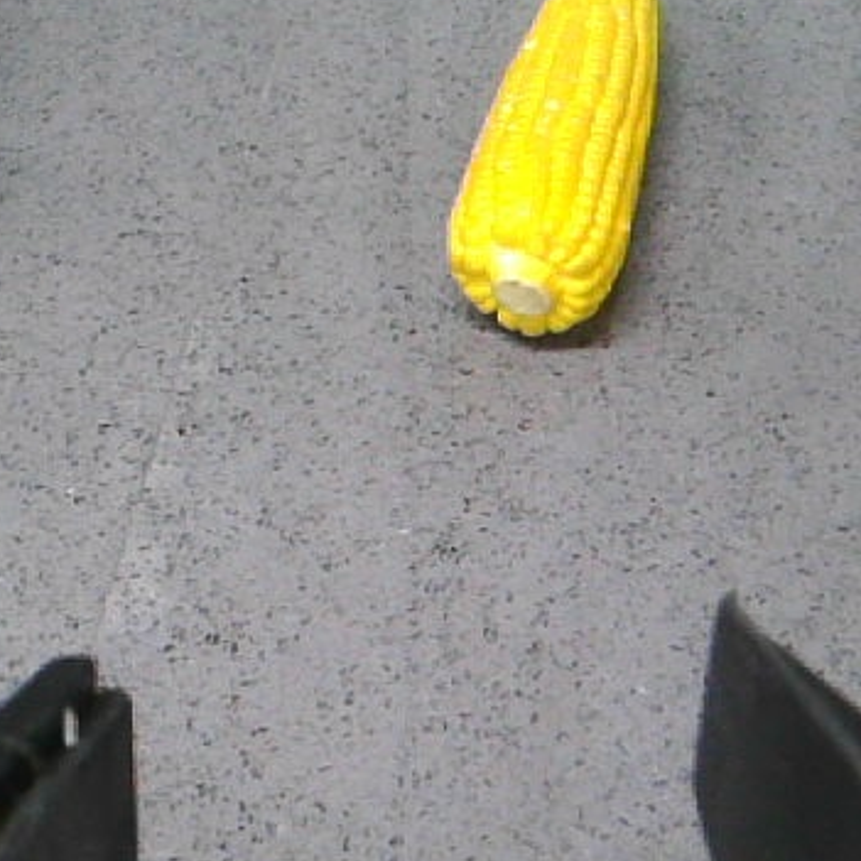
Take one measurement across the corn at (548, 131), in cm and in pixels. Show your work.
True size ≈ 4.9 cm
Edges: (492, 111), (645, 165)
Apparent size = √((645 - 492)² + (165 - 111)²) = 162 px
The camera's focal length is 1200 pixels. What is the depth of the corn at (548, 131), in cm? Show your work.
Depth = focal length × true size / apparent size = 1200 × 4.9 / 162 = 36.3 cm
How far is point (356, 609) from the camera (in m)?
0.308
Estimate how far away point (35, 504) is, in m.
0.329
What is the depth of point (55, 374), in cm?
35.7
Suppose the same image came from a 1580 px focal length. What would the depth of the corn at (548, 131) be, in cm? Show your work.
Depth = focal length × true size / apparent size = 1580 × 4.9 / 162 = 47.8 cm
